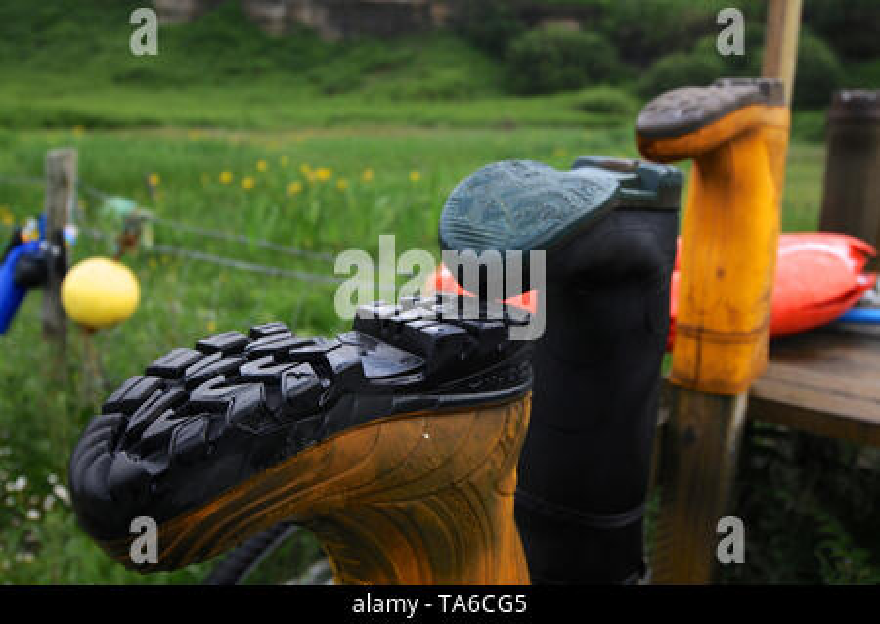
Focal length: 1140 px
Which is closer to the camera if you compare the spot at 345,443 and the spot at 841,263? The spot at 345,443.
Camera-to-yellow buoy range? 2.58 m.
Tell me the distance from the camera to the orange plastic float. 2.27 m.
How far off is the spot at 4,278 from whoever took this picture? 2.71 m.
what is distance between the orange plastic float near 796,280 and the yellow buoy near 100,292 1.52 m.
